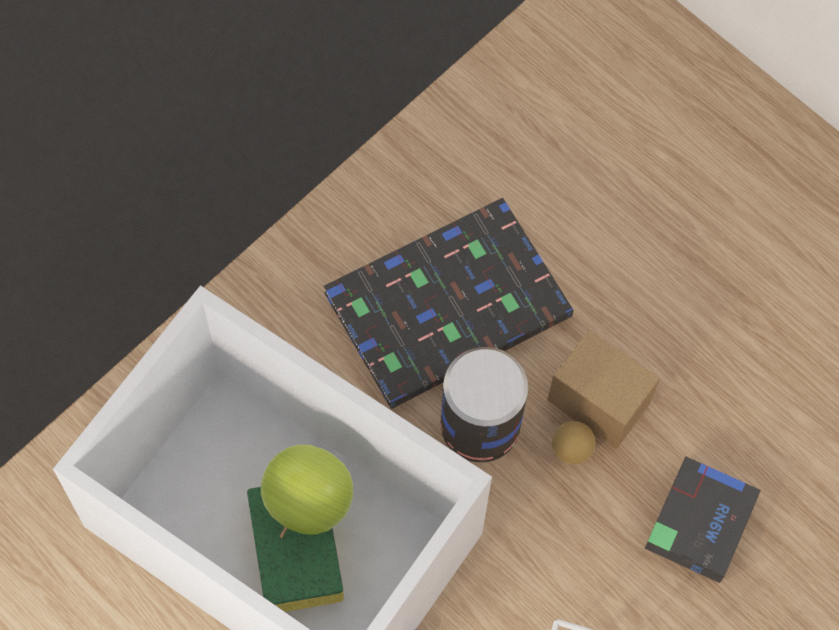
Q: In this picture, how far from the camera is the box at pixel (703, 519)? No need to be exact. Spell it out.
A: one hundred sixty-five centimetres
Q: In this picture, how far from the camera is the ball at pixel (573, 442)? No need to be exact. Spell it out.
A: one hundred sixty-seven centimetres
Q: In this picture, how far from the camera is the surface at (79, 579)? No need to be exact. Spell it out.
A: one hundred sixty-five centimetres
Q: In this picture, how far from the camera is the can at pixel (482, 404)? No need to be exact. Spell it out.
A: one hundred sixty centimetres
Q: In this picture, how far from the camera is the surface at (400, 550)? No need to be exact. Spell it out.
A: one hundred sixty-six centimetres
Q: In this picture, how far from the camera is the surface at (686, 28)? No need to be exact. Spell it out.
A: one hundred eighty-eight centimetres
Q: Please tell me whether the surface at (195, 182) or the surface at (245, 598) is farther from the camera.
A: the surface at (195, 182)
